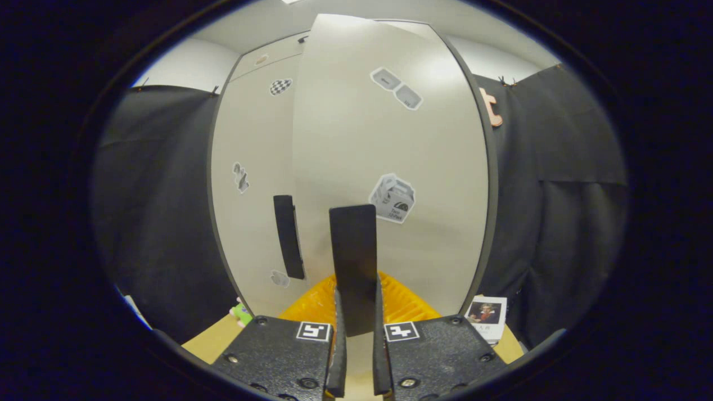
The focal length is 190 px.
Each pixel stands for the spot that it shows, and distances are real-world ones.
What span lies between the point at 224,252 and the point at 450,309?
481mm

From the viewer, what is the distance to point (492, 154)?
19.9cm

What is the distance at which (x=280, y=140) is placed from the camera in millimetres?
255

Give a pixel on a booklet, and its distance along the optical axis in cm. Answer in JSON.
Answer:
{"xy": [486, 316], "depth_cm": 37.6}

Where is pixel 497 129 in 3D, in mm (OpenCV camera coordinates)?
(727, -422, 651)

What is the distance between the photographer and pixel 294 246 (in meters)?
0.241

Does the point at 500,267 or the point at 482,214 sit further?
the point at 500,267

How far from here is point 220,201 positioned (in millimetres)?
291

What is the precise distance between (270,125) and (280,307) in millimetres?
418

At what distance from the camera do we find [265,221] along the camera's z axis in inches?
11.01

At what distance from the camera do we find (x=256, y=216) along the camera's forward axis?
28.1 cm

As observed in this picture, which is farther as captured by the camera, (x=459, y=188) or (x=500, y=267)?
(x=500, y=267)

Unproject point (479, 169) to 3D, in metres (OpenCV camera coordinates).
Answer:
(0.170, -0.050, 0.204)

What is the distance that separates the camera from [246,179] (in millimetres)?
275

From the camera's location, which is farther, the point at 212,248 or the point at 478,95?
the point at 212,248

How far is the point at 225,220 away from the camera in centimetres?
29.6

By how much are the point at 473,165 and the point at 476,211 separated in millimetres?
73

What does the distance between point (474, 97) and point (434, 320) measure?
31.1 cm
